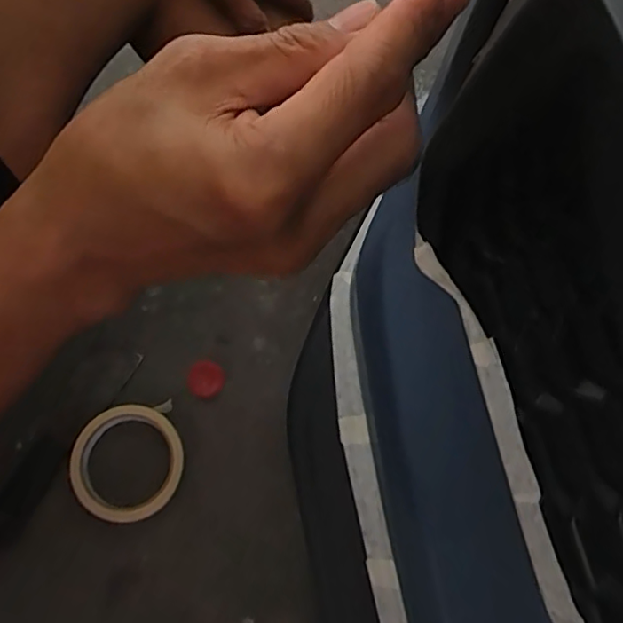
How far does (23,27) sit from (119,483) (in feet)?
1.26

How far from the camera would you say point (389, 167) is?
181mm

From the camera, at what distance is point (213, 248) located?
17.5cm

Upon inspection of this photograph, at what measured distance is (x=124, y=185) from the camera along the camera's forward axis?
0.17 meters

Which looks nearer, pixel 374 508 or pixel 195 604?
pixel 374 508

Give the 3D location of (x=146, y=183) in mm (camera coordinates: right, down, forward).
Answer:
(-48, -38, 164)

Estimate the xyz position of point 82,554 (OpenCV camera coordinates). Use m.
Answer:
(-0.207, 0.215, 0.531)

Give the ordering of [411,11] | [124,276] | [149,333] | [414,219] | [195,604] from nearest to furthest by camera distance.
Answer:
[411,11] < [124,276] < [414,219] < [195,604] < [149,333]

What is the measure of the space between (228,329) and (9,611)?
1.026 ft

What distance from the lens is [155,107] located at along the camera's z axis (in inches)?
6.63

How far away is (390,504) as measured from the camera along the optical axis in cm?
34.3

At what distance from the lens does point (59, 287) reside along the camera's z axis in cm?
20.0

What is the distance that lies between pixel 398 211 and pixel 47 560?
0.45 metres

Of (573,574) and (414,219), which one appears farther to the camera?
(414,219)

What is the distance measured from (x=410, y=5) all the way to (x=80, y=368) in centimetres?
50.1

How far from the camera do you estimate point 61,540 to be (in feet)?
1.81

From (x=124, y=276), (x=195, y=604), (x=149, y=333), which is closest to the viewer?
(x=124, y=276)

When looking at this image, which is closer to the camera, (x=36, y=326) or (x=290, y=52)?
(x=290, y=52)

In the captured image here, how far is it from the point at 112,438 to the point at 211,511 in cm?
11.8

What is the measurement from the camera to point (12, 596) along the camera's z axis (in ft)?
1.75

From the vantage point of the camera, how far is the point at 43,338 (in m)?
0.22

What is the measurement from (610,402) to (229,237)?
188 millimetres

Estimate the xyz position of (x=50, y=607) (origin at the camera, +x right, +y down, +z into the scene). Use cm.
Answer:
(-23.6, 26.2, 53.3)
